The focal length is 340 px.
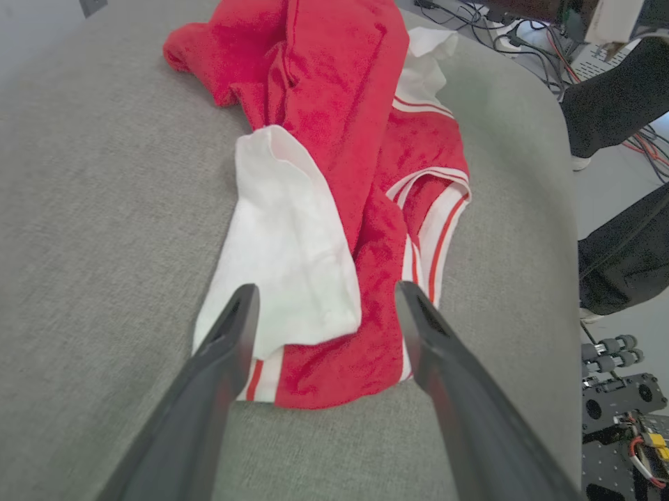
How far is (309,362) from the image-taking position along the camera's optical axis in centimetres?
19.0

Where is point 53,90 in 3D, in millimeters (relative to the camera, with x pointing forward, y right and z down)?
(252, -220, -125)

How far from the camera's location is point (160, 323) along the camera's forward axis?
0.610 feet

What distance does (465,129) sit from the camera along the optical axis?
1.155 ft

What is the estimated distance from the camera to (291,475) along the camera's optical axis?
0.169 metres

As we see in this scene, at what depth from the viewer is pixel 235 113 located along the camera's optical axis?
280 millimetres

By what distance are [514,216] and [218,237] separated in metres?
0.267

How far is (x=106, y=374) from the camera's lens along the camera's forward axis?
169 millimetres

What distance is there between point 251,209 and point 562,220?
0.315m

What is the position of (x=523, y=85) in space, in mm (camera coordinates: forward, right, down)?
(436, 243, -213)

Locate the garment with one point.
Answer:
(337,138)

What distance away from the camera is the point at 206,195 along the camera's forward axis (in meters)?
0.234

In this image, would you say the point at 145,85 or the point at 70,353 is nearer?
the point at 70,353

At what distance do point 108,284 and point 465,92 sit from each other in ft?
1.296

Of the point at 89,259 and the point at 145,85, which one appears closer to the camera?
the point at 89,259

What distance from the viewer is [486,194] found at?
32.3cm

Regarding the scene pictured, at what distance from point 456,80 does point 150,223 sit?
0.364 metres
